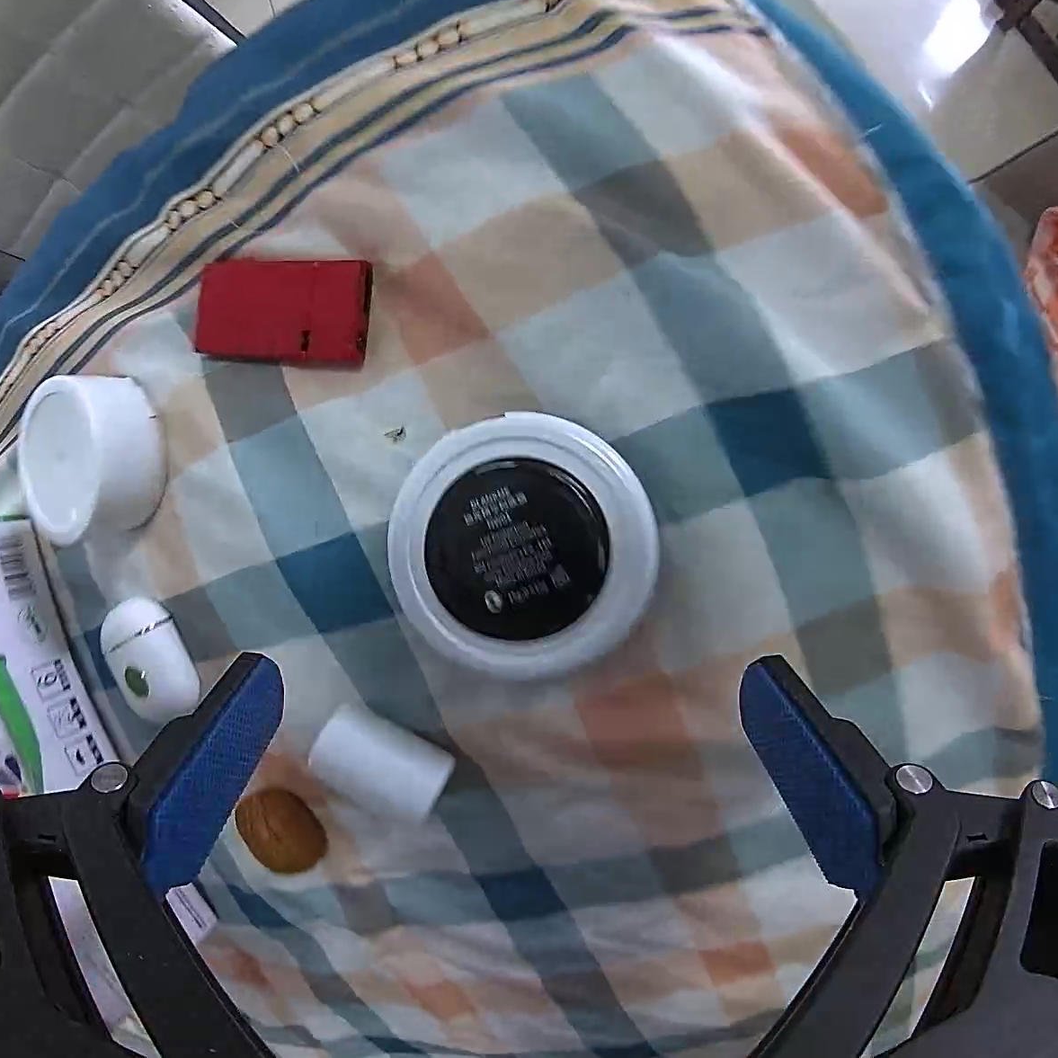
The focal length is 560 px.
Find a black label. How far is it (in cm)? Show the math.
Position in the image: (516, 540)
Edge pixels: (424, 549), (608, 549)
Span in the image = 608 − 424 = 184 px
Physical span ≈ 4.9 cm
Depth = focal length × physical span / span in the image = 560 × 4.9 / 184 = 14.9 cm
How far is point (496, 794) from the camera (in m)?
0.179
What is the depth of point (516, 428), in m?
0.145
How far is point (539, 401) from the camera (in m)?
0.159
